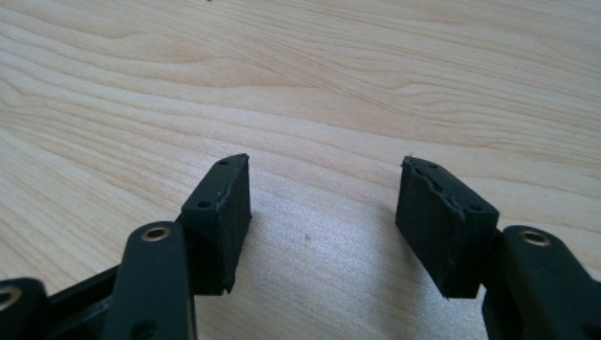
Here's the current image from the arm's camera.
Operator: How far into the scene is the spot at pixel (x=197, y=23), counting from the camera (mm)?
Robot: 181 millimeters
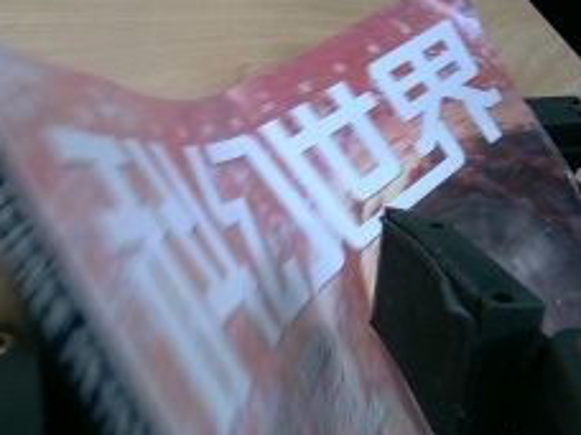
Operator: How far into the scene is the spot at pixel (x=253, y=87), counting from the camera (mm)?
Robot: 158 millimeters
